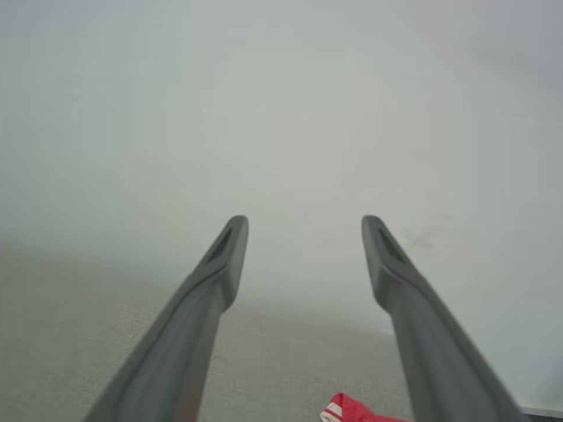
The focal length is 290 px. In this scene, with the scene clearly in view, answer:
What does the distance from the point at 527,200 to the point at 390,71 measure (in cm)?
36.3

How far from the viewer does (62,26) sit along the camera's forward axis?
525 millimetres

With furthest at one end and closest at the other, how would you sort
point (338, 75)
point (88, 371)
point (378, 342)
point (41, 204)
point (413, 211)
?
point (41, 204) → point (413, 211) → point (338, 75) → point (378, 342) → point (88, 371)

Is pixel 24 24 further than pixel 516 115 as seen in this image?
Yes

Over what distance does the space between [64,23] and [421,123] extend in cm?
67.4

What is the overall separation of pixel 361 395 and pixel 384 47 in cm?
52.3

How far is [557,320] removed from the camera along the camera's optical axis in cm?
57.3

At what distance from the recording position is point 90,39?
52.6cm

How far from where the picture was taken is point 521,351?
0.606 metres

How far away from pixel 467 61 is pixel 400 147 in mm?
179

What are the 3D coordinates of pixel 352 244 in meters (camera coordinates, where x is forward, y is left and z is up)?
(0.582, -0.147, -0.069)

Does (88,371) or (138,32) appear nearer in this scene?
(88,371)

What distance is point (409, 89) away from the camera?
48.1 centimetres

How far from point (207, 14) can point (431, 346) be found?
587mm

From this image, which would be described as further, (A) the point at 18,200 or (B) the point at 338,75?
(A) the point at 18,200

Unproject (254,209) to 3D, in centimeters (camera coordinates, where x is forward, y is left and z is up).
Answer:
(58.6, 5.5, 0.4)

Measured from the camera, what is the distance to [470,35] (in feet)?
1.457

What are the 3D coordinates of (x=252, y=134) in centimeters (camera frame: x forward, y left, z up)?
(54.1, 5.4, 14.5)

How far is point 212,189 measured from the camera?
1.918ft

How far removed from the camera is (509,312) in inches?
22.88

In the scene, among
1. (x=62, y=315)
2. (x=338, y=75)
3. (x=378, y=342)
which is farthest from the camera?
(x=338, y=75)

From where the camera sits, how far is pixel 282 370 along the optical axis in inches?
13.59

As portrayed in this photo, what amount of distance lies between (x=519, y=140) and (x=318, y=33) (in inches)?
16.08
